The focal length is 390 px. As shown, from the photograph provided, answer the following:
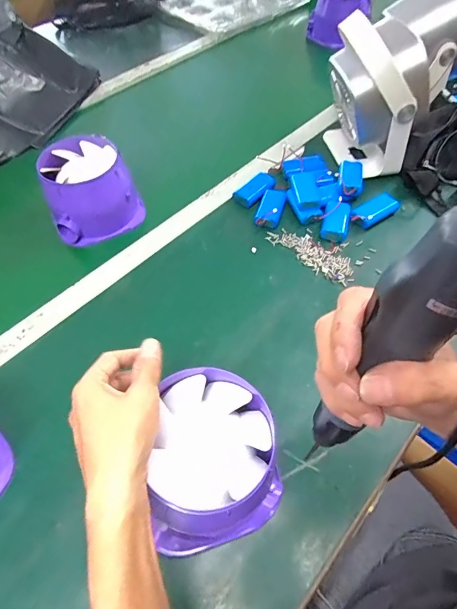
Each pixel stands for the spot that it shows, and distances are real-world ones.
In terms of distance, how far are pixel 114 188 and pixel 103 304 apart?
17.6cm

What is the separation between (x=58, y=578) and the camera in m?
0.342

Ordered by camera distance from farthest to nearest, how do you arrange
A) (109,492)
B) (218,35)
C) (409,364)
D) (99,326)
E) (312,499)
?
(218,35)
(312,499)
(99,326)
(109,492)
(409,364)

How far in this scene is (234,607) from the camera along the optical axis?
0.324 m

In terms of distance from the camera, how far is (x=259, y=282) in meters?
0.518

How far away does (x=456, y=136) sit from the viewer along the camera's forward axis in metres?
0.618

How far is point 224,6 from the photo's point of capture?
994 mm

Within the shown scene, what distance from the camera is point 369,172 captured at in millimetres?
686

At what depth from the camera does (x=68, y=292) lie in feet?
1.708

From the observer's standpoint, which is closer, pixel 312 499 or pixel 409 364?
pixel 409 364

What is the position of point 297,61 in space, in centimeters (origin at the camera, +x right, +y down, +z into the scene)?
(18.5, -64.8, 103.3)

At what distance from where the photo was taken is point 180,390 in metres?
0.351

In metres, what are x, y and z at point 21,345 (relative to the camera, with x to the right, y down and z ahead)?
(-0.256, 0.050, 0.479)

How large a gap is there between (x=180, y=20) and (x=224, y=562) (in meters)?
1.134

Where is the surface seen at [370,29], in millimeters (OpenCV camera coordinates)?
(179, -347, 489)

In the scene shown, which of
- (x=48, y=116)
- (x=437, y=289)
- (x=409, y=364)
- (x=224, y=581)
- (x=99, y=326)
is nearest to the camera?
(x=437, y=289)

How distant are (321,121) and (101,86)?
47.3 cm

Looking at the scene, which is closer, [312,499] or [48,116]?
[312,499]

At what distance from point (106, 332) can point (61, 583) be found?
0.247 meters

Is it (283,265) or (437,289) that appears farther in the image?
(283,265)

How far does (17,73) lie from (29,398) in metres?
0.645

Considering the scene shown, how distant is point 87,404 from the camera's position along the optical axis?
280mm

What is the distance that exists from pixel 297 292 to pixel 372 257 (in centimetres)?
12.3
